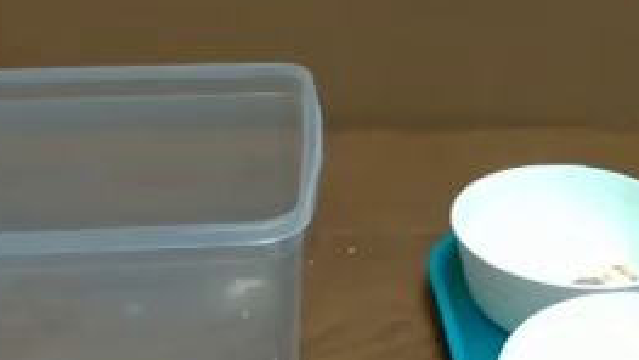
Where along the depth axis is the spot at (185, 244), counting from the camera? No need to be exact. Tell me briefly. Along the camera's viewing axis, the spot at (185, 244) is 29 cm out.
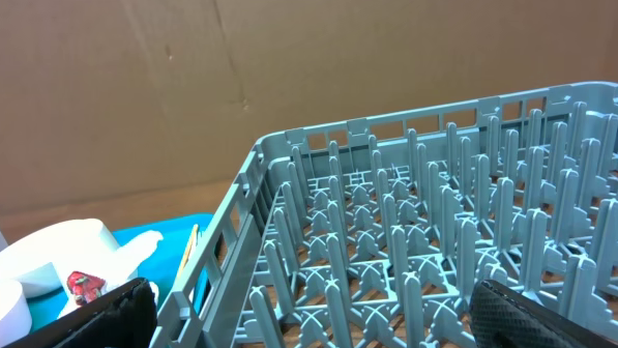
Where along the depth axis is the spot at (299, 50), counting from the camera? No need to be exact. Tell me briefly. Along the camera's viewing axis, the spot at (299, 50) is 55 cm out.
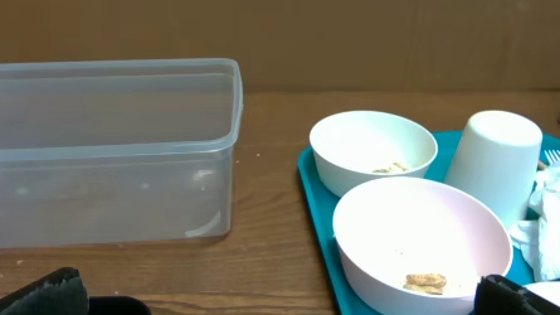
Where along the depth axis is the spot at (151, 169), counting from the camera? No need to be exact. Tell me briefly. Along the camera's viewing axis, the spot at (151, 169) is 30 cm out.
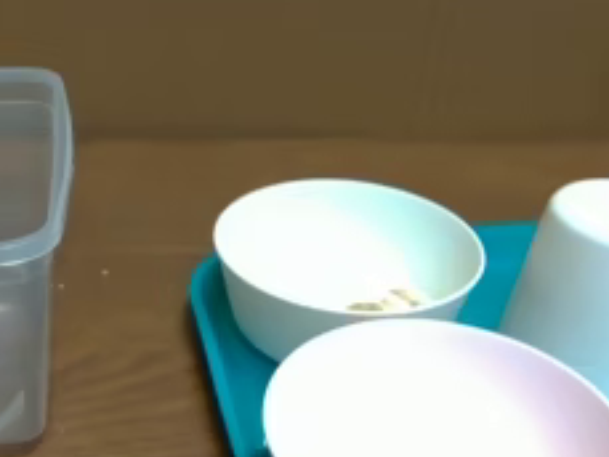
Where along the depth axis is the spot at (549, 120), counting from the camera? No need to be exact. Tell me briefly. Along the camera's viewing axis, the spot at (549, 120) is 66 cm out.
